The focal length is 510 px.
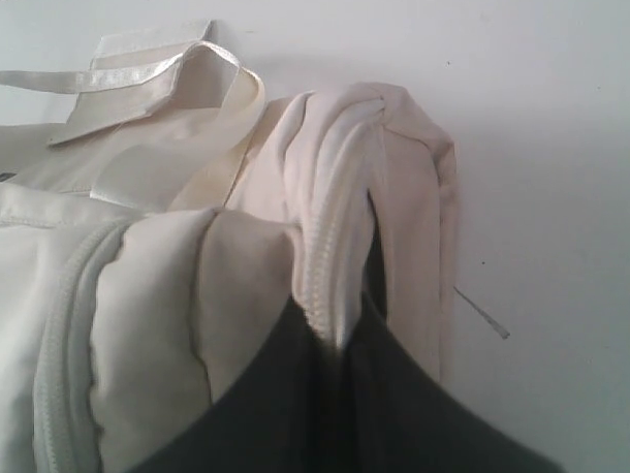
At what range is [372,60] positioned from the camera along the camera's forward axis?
357 mm

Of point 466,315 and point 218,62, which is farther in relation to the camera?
point 218,62

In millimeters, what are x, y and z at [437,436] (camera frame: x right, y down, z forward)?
(16, 26, 69)

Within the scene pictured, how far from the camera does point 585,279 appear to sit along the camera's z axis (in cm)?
26.8

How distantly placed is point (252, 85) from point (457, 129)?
14.4 cm

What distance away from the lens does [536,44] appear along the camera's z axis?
1.042 feet

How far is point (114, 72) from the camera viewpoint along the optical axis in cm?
42.1

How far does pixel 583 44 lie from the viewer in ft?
1.007

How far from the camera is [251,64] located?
39.4 centimetres

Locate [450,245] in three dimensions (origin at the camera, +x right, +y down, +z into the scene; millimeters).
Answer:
(77, 5, 288)

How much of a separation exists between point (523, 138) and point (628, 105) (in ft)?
0.191

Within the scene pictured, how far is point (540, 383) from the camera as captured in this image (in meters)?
0.260

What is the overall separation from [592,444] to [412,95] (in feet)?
0.730

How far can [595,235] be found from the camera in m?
0.272

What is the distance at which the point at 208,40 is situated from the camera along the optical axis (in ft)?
1.360

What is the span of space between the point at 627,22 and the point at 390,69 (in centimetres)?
14.4

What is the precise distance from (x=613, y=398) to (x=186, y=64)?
0.355 m

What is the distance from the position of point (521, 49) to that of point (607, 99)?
62mm

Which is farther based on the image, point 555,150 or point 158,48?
point 158,48

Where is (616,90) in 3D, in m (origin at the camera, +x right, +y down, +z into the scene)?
(0.174, -0.085, 0.292)
